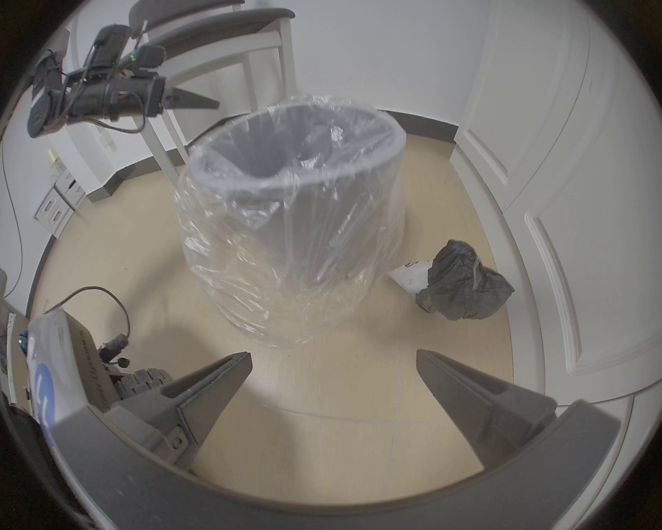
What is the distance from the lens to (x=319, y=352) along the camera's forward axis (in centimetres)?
27.3

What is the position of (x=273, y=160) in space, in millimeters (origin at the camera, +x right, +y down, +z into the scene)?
(-91, -166, 250)

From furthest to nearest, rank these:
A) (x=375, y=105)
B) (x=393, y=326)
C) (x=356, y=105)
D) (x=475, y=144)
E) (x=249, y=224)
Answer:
(x=375, y=105) → (x=475, y=144) → (x=393, y=326) → (x=356, y=105) → (x=249, y=224)

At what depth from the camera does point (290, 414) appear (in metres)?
0.23

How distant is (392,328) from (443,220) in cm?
31.5

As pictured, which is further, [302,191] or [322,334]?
[322,334]

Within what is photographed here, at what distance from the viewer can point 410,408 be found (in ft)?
0.74

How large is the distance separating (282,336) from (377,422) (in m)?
0.21

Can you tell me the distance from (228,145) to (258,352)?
1.048 ft

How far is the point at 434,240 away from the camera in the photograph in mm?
378

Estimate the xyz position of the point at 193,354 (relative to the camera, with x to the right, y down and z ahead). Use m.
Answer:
(-0.258, 0.166, 0.263)

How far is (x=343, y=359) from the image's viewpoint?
0.27 meters

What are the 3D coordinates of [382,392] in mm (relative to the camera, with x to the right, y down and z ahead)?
(81, 199, 240)

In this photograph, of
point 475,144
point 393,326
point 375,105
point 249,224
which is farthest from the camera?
point 375,105

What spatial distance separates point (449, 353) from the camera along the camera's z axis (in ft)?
0.86

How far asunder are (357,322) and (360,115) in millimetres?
322

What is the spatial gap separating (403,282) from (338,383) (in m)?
0.20

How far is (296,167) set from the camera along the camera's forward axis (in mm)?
261

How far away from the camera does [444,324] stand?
0.29 m

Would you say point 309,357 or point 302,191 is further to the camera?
point 309,357

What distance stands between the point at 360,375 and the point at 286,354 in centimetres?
12.4

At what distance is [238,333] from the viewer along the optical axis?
0.941ft

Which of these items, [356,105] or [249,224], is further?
[356,105]
